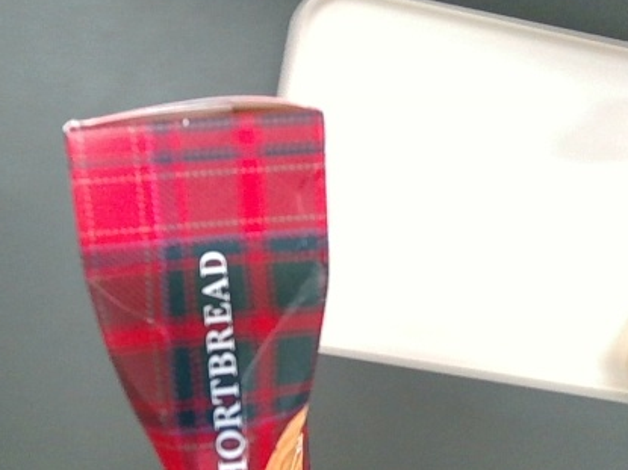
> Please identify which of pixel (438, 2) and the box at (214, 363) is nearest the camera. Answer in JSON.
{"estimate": "box at (214, 363)"}
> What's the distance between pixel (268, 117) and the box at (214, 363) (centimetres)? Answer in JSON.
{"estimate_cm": 3.9}
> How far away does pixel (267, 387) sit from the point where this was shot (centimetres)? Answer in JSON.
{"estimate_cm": 9.4}
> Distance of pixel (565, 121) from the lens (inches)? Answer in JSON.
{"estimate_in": 18.3}
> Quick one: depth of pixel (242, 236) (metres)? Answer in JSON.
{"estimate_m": 0.091}
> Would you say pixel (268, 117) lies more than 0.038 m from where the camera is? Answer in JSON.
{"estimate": true}
